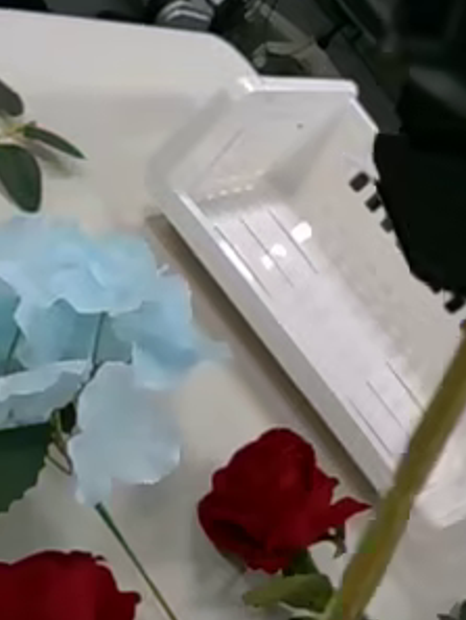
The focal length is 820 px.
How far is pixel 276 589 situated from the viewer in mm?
439

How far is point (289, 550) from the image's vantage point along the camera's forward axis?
450 millimetres

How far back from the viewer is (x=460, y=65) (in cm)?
8.8

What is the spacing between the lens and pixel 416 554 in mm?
602

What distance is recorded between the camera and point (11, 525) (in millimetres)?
378

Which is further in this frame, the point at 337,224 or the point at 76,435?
the point at 337,224

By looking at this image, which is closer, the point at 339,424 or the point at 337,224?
the point at 339,424

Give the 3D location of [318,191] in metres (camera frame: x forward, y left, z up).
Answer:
(0.831, -0.085, 0.117)

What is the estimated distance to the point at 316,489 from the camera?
448mm

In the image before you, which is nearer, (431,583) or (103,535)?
(103,535)

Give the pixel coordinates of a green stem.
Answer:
[431,428]

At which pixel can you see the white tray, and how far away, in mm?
[331,287], 769 mm

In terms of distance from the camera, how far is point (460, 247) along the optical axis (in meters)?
0.12

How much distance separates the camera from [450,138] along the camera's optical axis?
0.12 m

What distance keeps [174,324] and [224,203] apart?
371 mm

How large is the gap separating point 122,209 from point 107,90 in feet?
0.49

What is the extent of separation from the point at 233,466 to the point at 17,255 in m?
0.17

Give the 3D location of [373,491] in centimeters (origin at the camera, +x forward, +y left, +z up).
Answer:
(60.9, -10.6, -13.8)

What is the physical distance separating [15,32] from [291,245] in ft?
0.96
